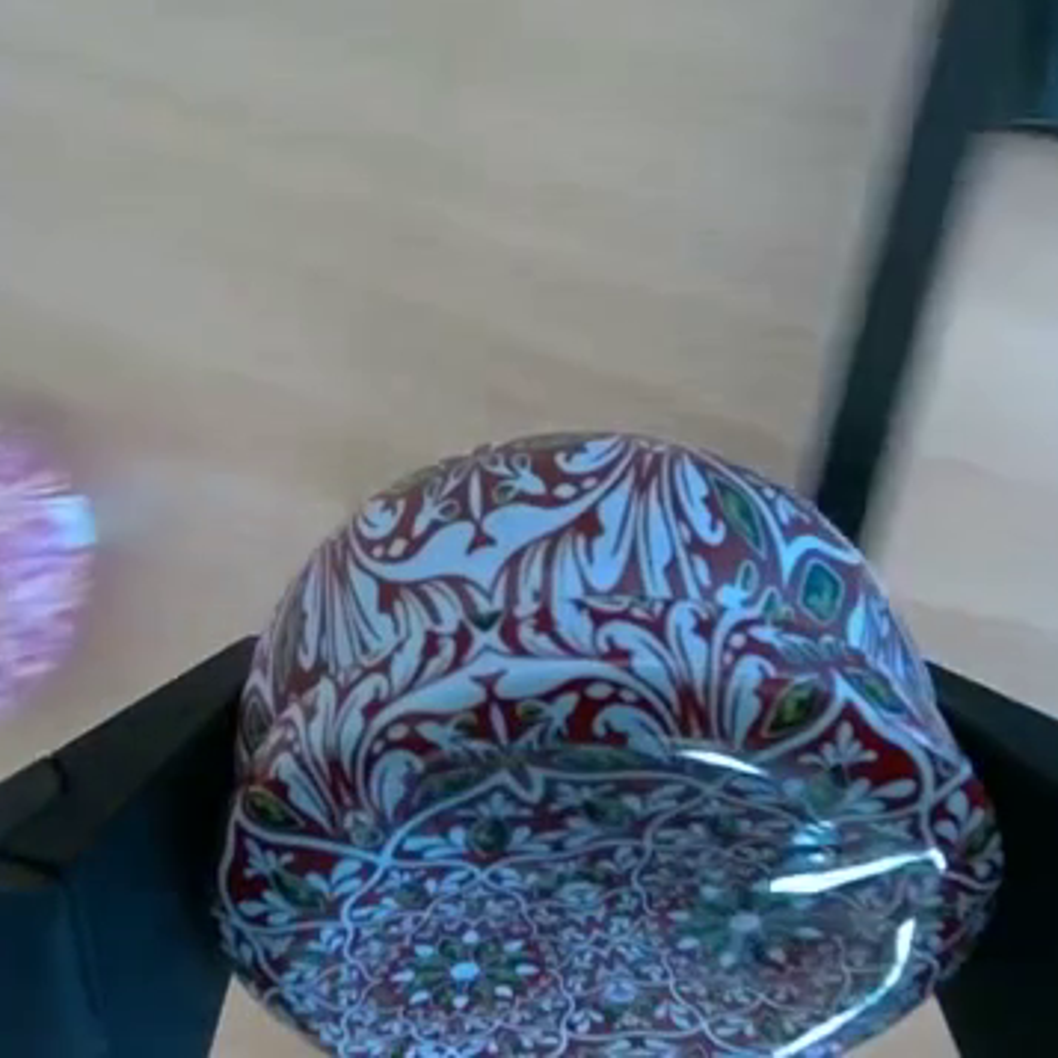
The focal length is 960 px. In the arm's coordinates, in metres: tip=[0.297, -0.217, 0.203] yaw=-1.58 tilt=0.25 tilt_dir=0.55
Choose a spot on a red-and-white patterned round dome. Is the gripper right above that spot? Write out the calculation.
Red-and-white patterned round dome: at (591, 733)
Where the gripper would land: (574, 681)
Error right in the image ≈ 0.002 m
Error up in the image ≈ 0.010 m, after correcting for the viewing angle (in raw pixels, the point is below the landing spot)
Image right, in the arm's axes = (cos(yaw), sin(yaw)) = (cos(-1.58), sin(-1.58)) = (-0.009, -1.000)
Image up, in the arm's axes = (-sin(yaw), cos(yaw)) = (1.000, -0.009)
Move = error right × image right + error up × image up = 0.002 × (-0.009, -1.000) + 0.010 × (1.000, -0.009) = (0.010, -0.002) m
New position = tip + move = (0.297, -0.217) + (0.010, -0.002) = (0.307, -0.219) m
Distance to move = √(0.010² + (-0.002)²) = 0.010 m
Lined up (within 0.02 m)? 0.010 < 0.02, so yes
